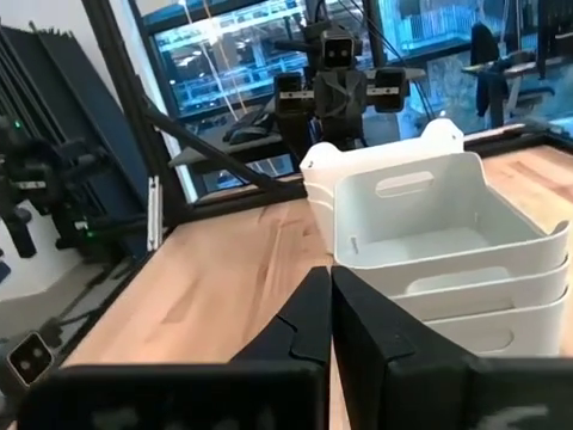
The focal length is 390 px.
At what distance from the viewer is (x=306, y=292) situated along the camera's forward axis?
0.08m

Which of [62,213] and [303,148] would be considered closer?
[62,213]

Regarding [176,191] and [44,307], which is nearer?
[176,191]

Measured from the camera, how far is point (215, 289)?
51.6 cm

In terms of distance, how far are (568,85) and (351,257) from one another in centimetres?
376.0

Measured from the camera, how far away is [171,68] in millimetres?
3713

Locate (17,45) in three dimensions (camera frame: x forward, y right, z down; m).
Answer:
(2.502, -1.742, -1.093)

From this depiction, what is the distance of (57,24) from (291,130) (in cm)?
286.7

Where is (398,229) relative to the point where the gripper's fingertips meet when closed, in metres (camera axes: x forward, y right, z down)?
(0.310, 0.109, -0.002)

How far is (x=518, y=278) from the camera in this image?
218 mm

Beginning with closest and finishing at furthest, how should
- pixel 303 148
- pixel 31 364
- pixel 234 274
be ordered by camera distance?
pixel 31 364
pixel 234 274
pixel 303 148

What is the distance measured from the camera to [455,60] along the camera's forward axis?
3.32 m

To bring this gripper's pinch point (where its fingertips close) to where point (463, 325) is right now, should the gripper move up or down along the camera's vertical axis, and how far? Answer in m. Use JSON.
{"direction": "down", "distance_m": 0.051}

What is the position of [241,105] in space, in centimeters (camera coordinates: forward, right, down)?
(375.2, -43.3, -106.3)

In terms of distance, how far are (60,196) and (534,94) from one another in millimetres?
3634

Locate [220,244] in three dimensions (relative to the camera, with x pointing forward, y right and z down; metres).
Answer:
(0.662, -0.113, 0.050)

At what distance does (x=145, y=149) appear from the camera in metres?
0.76

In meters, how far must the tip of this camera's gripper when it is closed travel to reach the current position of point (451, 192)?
0.33

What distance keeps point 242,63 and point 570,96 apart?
286.7 cm

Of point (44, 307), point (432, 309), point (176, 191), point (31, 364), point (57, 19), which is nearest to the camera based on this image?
point (432, 309)

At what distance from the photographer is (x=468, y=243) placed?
383 mm

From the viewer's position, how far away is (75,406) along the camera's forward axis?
0.04m

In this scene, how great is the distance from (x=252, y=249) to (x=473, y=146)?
0.49 meters

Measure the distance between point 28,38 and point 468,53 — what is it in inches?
133.77

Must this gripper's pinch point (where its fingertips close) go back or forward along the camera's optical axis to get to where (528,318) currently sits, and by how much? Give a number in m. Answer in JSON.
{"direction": "forward", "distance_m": 0.121}

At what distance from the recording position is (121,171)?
3087 millimetres

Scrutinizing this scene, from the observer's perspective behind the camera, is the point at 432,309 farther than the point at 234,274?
No
